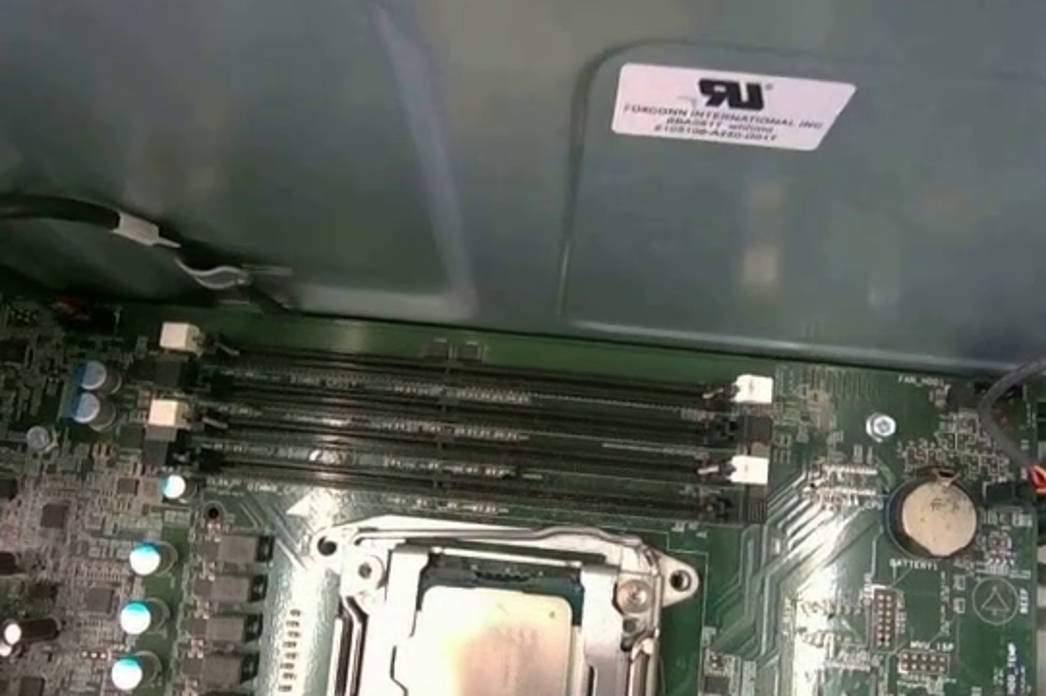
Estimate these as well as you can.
For a 4 centimetres opening, is the coin battery near x=936, y=517 narrow enough? (yes/no)
Answer: Yes.
Determine whether the white sticker near x=733, y=105 or the cpu cover near x=646, y=609 is closer to the camera.
Answer: The white sticker.
Estimate depth: the coin battery near x=936, y=517. [cm]
Answer: About 20.0 centimetres.
